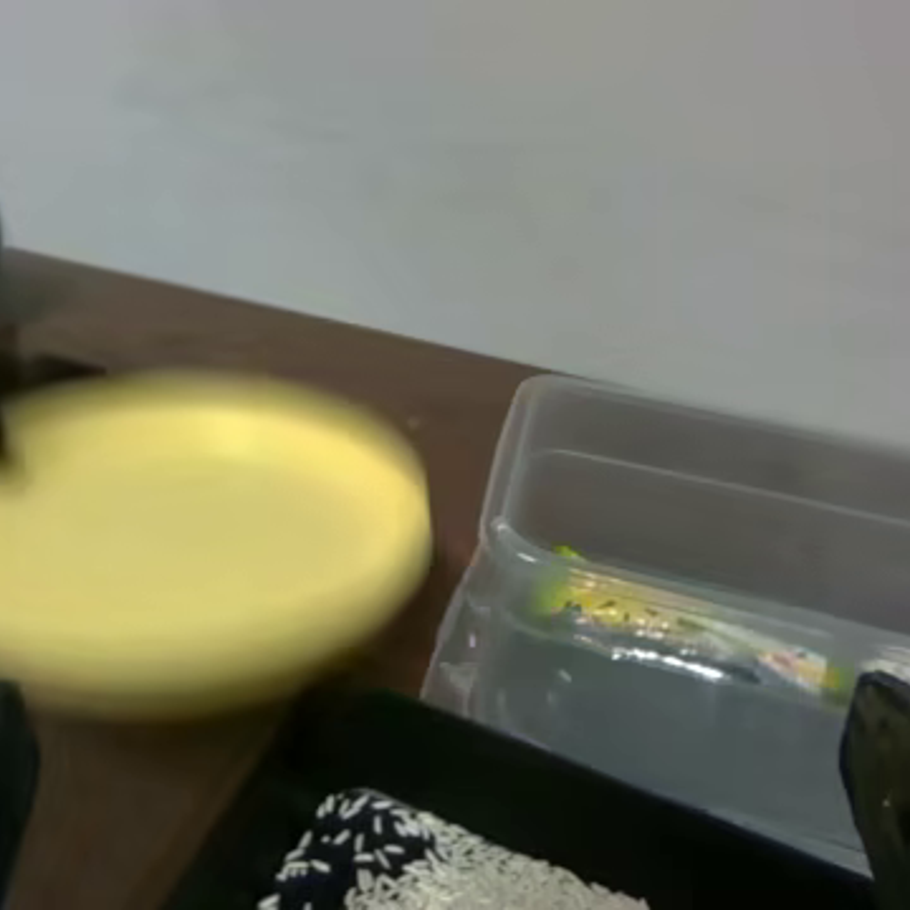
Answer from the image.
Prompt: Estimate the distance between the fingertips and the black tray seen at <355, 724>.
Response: 20.3 cm.

